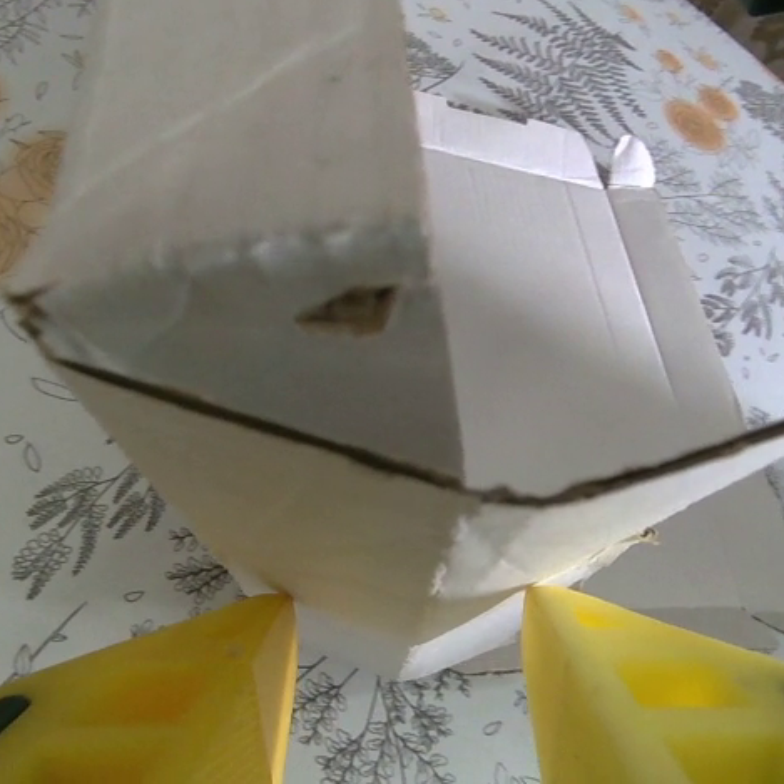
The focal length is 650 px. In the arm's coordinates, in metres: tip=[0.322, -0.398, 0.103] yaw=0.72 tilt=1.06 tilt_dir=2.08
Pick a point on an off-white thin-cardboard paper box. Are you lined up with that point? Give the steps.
Off-white thin-cardboard paper box: pixel (356, 311)
Spot straight below the gripper: (292, 696)
Offset right in the image ≈ -0.026 m (measured in the arm's xy plane; from this camera angle, the point appears right of the landing spot)
Offset up in the image ≈ 0.005 m
Image right, in the arm's axes = (cos(yaw), sin(yaw)) = (cos(0.72), sin(0.72)) = (0.752, 0.659)
Image up, in the arm's axes = (-sin(yaw), cos(yaw)) = (-0.659, 0.752)
Move = offset right * image right + offset up * image up = -0.026 * (0.752, 0.659) + 0.005 * (-0.659, 0.752) = (-0.023, -0.013) m
Target = tip + move = (0.322, -0.398) + (-0.023, -0.013) = (0.299, -0.411) m
Length of the move = sqrt((-0.023)^2 + (-0.013)^2) = 0.026 m
Lined up (within 0.02 m)? 0.026 >= 0.02, so no
